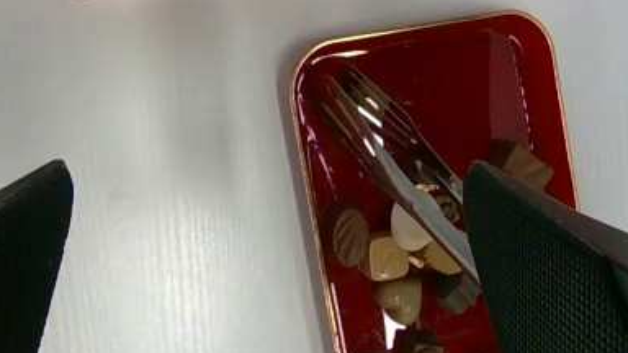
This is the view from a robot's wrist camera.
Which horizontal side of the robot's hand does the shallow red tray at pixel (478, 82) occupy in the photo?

right

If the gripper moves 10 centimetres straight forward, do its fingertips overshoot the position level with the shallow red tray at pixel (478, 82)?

no

